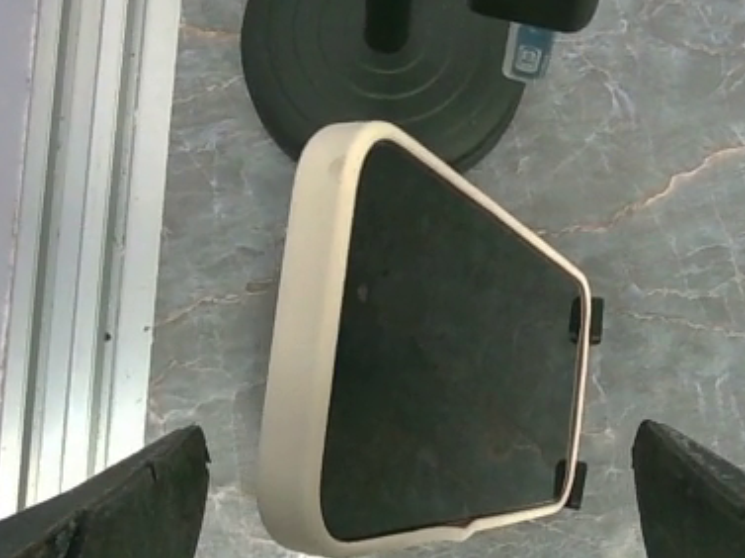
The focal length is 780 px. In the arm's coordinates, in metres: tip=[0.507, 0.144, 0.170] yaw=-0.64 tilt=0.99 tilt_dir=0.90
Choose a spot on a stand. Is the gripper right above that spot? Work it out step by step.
Stand: at (364, 28)
Where the gripper would land: (421, 443)
Error right in the picture ≈ -0.017 m
Error up in the picture ≈ 0.149 m
Picture right, in the arm's axes = (cos(yaw), sin(yaw)) = (cos(-0.64), sin(-0.64)) = (0.802, -0.597)
Picture up, in the arm's axes = (-sin(yaw), cos(yaw)) = (0.597, 0.802)
Move = error right × picture right + error up × picture up = -0.017 × (0.802, -0.597) + 0.149 × (0.597, 0.802) = (0.075, 0.130) m
Goal = tip + move = (0.507, 0.144) + (0.075, 0.130) = (0.582, 0.274) m
Distance to move = √(0.075² + 0.130²) = 0.150 m
Lined up (within 0.02 m)? 0.150 ≥ 0.02, so no
